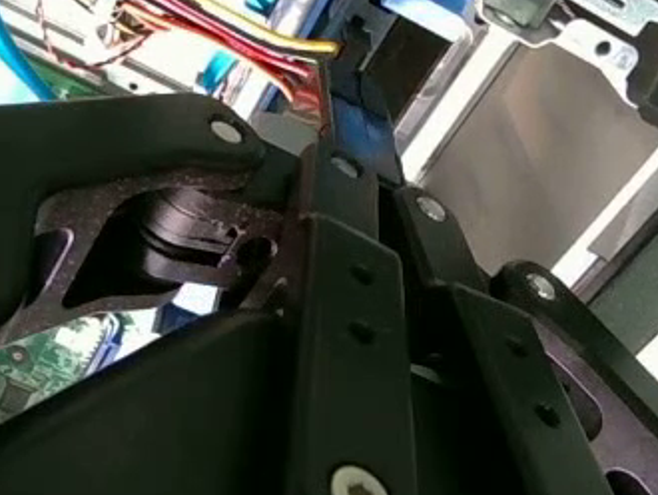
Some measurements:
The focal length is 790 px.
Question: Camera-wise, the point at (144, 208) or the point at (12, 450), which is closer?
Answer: The point at (12, 450)

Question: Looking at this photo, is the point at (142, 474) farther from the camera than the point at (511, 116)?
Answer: No

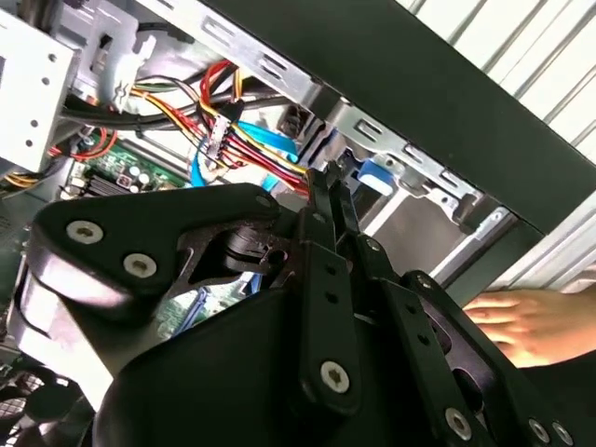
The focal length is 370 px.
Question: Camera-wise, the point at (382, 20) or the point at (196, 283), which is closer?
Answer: The point at (196, 283)

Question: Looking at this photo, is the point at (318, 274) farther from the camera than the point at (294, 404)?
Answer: Yes

